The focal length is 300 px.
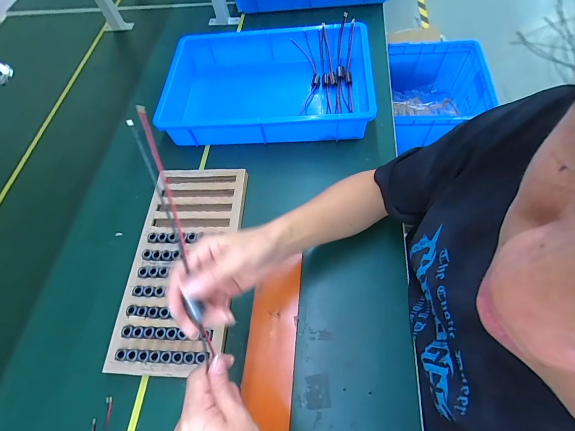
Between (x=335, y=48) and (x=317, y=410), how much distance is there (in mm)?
707

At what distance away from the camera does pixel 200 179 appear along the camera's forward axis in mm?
583

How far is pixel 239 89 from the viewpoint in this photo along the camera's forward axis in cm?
66.1

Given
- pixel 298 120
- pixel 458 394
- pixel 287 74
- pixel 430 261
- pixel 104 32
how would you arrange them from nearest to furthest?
pixel 458 394 < pixel 430 261 < pixel 298 120 < pixel 287 74 < pixel 104 32

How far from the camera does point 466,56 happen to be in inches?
46.89

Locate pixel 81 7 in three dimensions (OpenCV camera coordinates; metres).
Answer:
(-0.587, -0.591, 0.864)

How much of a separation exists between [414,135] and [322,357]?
85.9 centimetres

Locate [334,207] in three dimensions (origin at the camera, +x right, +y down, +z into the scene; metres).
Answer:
(0.064, -0.011, 0.419)

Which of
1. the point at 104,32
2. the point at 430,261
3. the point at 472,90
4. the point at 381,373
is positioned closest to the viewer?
the point at 430,261

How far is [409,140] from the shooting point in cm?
106.2

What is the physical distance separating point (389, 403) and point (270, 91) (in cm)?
61.6

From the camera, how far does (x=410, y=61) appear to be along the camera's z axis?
1.20 metres

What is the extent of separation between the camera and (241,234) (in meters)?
0.35

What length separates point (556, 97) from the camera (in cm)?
25.9

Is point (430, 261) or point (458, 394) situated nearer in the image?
point (458, 394)

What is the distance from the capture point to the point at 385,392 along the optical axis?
41.9 centimetres

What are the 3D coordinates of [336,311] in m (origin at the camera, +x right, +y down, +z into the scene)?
(0.077, 0.152, 0.478)

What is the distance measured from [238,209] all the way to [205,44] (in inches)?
16.45

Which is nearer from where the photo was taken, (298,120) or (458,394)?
(458,394)

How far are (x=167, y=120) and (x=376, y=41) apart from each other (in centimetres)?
64.7

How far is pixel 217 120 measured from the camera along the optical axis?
0.58 metres

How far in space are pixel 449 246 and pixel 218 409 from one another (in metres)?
0.28

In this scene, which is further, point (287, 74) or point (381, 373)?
point (287, 74)
